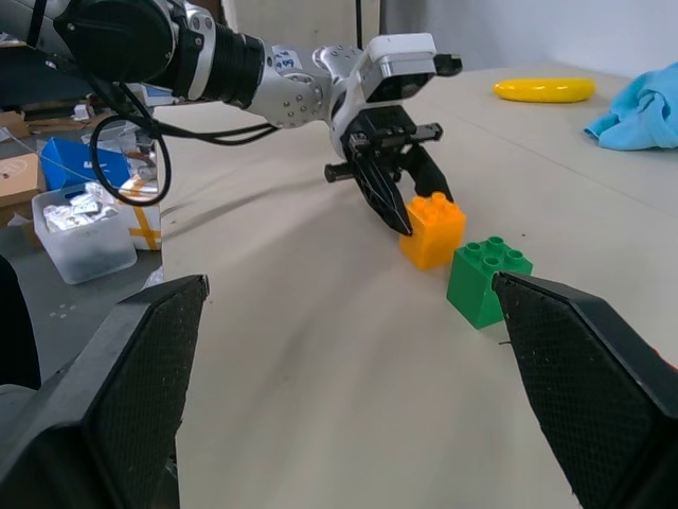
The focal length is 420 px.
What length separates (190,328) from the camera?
0.089m

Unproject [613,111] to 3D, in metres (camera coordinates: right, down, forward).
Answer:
(0.342, -0.169, 0.502)

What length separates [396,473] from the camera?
0.564 ft

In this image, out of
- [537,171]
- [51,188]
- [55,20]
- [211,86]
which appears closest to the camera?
[55,20]

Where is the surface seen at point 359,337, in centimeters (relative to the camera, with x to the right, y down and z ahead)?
(1.6, 4.9, 23.7)

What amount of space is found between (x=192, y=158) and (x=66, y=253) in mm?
1122

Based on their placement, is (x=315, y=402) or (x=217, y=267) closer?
(x=315, y=402)

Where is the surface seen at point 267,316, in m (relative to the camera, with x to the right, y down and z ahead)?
(-0.039, 0.039, 0.254)

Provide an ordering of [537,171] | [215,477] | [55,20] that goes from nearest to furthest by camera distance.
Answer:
1. [215,477]
2. [55,20]
3. [537,171]

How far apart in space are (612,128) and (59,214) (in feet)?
5.049

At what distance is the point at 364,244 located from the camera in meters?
0.312

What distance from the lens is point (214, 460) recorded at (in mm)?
180

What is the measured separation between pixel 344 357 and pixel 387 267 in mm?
85

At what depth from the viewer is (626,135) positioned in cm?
44.4

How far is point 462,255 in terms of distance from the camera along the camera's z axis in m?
0.235

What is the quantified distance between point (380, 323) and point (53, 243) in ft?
4.558

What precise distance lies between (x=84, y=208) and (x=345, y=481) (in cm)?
153.8

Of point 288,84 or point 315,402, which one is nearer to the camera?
point 315,402

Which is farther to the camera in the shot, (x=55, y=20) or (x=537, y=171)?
(x=537, y=171)

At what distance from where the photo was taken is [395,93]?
296mm

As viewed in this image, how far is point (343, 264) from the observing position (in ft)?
0.960

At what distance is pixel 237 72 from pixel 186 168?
0.160 m

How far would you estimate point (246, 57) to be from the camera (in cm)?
31.8
